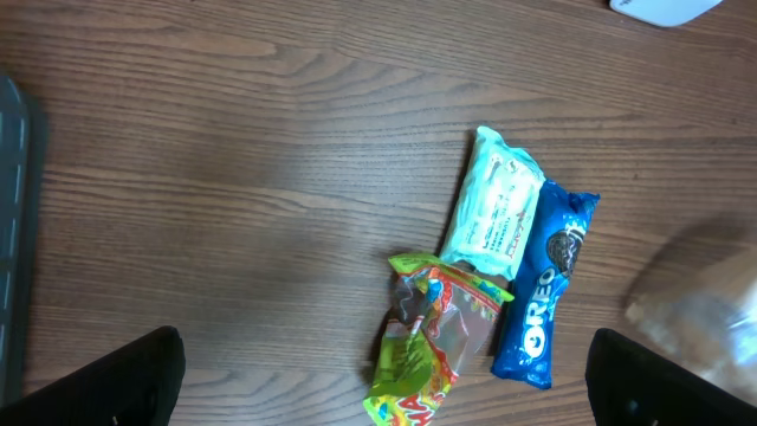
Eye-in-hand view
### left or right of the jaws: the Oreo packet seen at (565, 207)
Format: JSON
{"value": "right"}

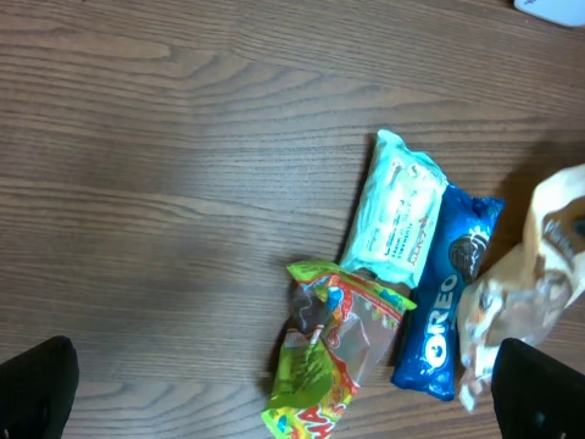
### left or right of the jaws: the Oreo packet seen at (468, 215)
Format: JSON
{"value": "right"}

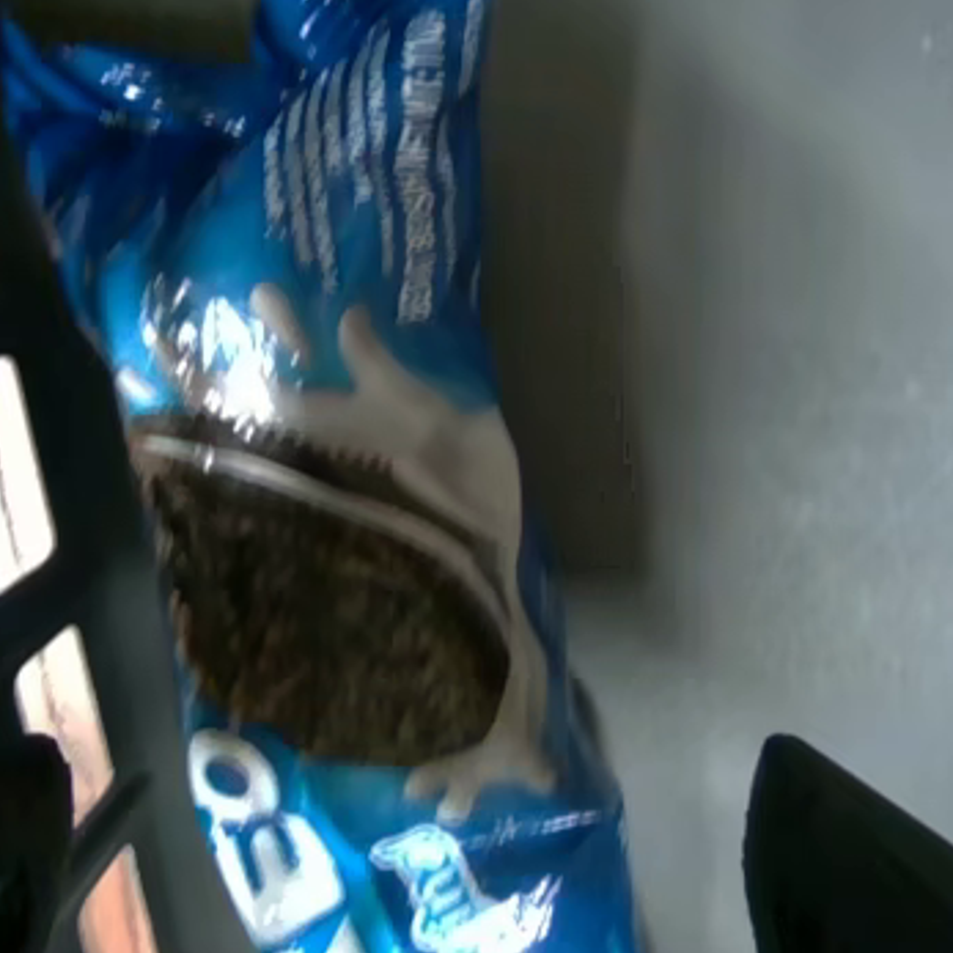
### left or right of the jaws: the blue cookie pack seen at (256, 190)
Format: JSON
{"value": "left"}

